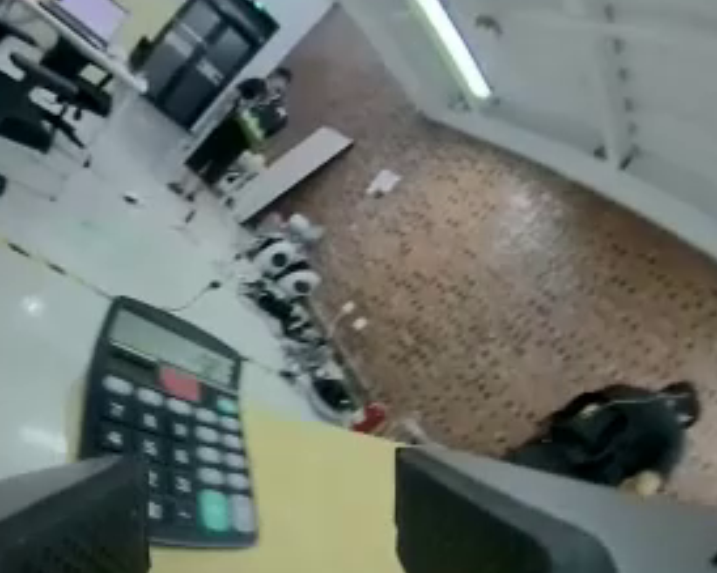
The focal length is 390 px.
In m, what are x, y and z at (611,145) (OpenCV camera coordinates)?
(1.920, -1.003, 2.738)

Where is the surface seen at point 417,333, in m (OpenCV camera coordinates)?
(0.482, 0.383, 3.287)

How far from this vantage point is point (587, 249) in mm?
2821

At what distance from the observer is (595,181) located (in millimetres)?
2982

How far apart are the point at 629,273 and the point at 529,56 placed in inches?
70.24

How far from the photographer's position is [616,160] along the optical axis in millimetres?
2851

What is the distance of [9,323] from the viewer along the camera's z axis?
0.909m

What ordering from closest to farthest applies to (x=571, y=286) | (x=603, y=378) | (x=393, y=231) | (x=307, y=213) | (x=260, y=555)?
(x=260, y=555) < (x=603, y=378) < (x=571, y=286) < (x=393, y=231) < (x=307, y=213)

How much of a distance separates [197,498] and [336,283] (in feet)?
12.448

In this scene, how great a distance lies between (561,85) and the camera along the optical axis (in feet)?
9.463

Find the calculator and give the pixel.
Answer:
(168, 425)

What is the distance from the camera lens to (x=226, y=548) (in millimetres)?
212

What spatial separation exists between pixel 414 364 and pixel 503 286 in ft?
2.977

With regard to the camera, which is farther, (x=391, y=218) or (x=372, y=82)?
(x=372, y=82)

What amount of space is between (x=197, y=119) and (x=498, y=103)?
6.188 m

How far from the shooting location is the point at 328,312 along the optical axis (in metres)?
3.886

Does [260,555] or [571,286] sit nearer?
[260,555]

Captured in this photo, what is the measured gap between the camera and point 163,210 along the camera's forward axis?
2800mm
